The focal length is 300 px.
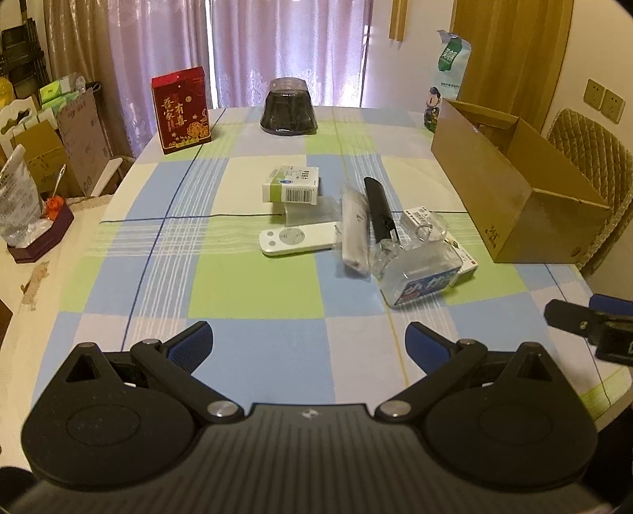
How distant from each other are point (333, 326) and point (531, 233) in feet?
0.97

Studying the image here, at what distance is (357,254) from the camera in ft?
1.09

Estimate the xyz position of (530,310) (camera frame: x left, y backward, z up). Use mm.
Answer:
(-291, -304, -77)

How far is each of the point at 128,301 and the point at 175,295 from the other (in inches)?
2.42

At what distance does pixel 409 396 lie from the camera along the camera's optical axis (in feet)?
0.21

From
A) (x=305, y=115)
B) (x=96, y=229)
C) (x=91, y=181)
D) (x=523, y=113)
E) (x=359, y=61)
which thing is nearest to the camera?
(x=96, y=229)

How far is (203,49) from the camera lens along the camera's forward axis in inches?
46.06

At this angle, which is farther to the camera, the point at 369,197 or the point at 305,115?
the point at 305,115

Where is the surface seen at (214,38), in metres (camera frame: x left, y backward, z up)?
(0.484, -1.147, 1.080)

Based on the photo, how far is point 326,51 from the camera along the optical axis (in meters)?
1.26

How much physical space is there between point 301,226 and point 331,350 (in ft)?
0.55

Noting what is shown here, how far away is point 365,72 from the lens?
52.54 inches

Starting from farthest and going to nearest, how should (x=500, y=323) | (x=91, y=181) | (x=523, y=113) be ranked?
(x=91, y=181)
(x=523, y=113)
(x=500, y=323)

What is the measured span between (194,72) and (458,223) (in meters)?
0.54

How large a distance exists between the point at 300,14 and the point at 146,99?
940mm

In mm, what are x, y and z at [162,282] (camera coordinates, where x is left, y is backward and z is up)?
(176, -320, -36)

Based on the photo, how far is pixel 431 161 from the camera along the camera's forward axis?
0.55 metres

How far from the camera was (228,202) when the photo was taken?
0.43 m

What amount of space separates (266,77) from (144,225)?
1317mm

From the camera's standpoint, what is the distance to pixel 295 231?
370 millimetres

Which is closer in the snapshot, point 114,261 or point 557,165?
point 114,261

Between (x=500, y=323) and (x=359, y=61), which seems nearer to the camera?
(x=500, y=323)

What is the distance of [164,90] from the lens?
0.44 m
